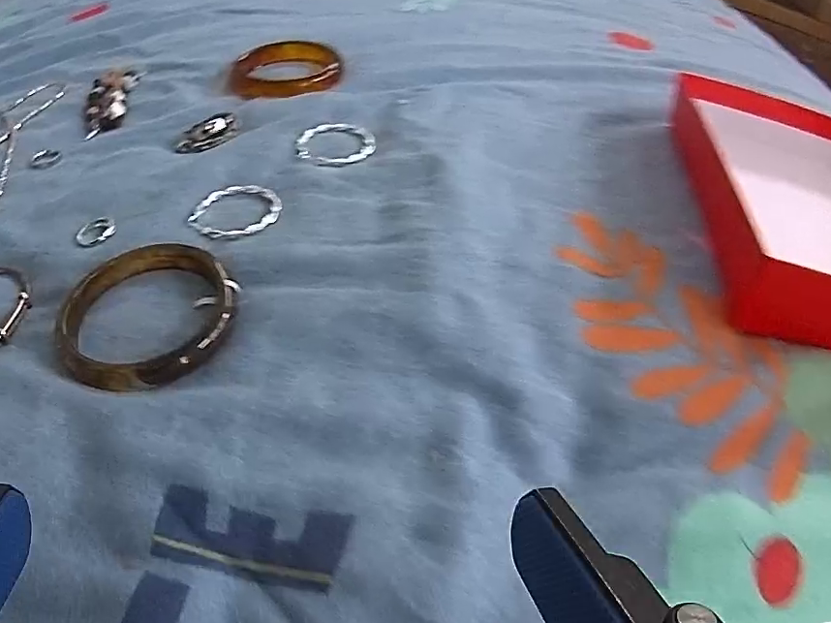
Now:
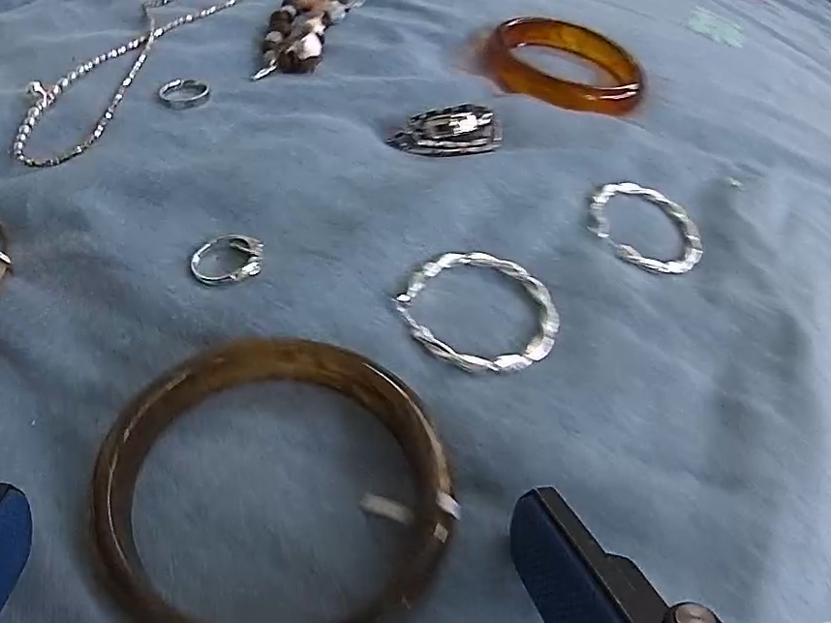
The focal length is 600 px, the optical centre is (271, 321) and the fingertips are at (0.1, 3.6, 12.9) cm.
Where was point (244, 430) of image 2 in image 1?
[127, 298]
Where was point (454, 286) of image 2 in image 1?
[220, 206]
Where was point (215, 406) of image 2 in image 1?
[109, 294]
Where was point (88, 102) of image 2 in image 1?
out of view
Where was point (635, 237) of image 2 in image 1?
[328, 151]
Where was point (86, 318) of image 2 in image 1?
[29, 282]
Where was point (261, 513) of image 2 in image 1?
[145, 326]
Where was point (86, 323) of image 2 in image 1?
[29, 283]
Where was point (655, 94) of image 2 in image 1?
[354, 67]
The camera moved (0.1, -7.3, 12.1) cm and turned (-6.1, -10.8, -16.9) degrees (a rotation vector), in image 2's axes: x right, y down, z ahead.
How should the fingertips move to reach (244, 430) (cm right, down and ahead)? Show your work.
Match in image 1: (127, 298)
Lens distortion: small
Without the rotation = (127, 298) rotated by (6.1, 10.8, 16.9) degrees = (262, 212)
Parallax in y = 212 - 430 = -218 px
Pixels from centre = 212 - 321 = -109 px
Depth = (focal length * move down - pixels from centre * move ahead) / parallax = (600 * (-7.3) - (-109) * 12.1) / (-218) = (-4380 - (-1318.9)) / (-218) = -3061.1 / (-218) = 14.0 cm
Right of the camera = (x - centre x) * depth / focal length = (244 - 271) * 14.0 / 600 = -0.6 cm
Down from the camera = (y - centre y) * depth / focal length = (430 - 321) * 14.0 / 600 = 2.5 cm
Offset = (right, down, depth) - fingertips = (-0.6, 2.5, 14.0) - (0.1, 3.6, 12.9) = (-0.7, -1.1, 1.1) cm
If I closed now, would that point be between the fingertips? maybe
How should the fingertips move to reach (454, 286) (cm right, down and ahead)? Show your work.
Match in image 1: (220, 206)
Lens distortion: small
Without the rotation = (220, 206) rotated by (6.1, 10.8, 16.9) degrees = (379, 144)
Parallax in y = 144 - 286 = -142 px
Pixels from centre = 144 - 321 = -177 px
Depth = (focal length * move down - pixels from centre * move ahead) / parallax = (600 * (-7.3) - (-177) * 12.1) / (-142) = (-4380 - (-2141.7)) / (-142) = -2238.3 / (-142) = 15.8 cm
Right of the camera: about 5.0 cm
Down from the camera: about -1.0 cm
Offset = (right, down, depth) - fingertips = (5.0, -1.0, 15.8) - (0.1, 3.6, 12.9) = (4.9, -4.6, 2.9) cm
If I closed now, would that point be between the fingertips? no
